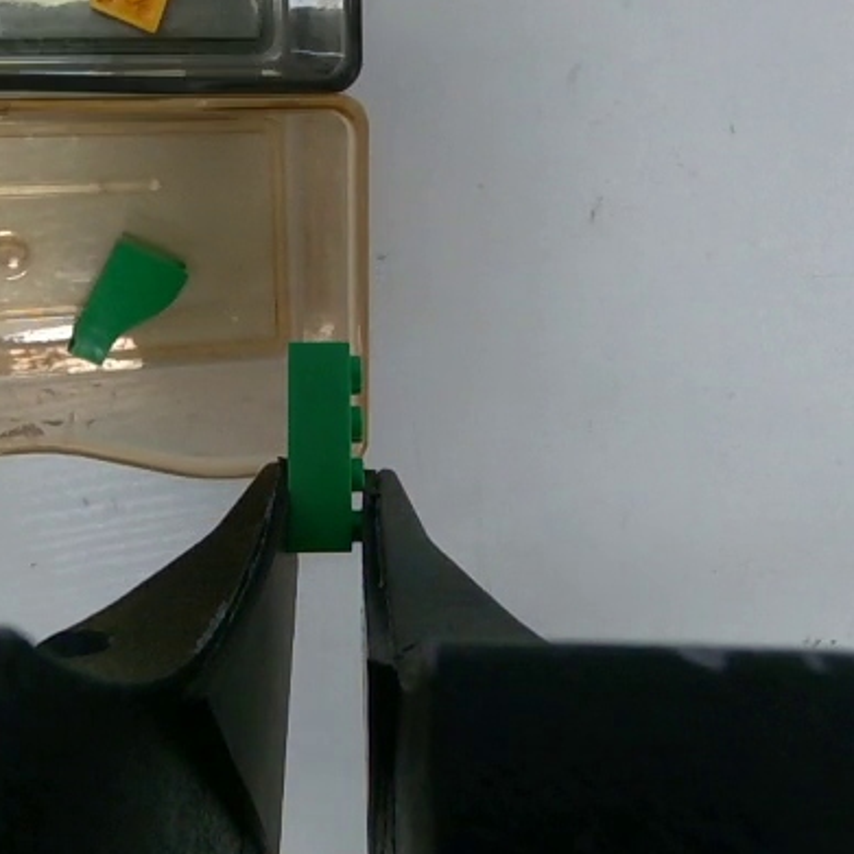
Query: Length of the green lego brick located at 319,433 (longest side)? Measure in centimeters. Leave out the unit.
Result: 3.2
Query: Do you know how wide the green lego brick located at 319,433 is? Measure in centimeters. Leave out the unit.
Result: 1.0
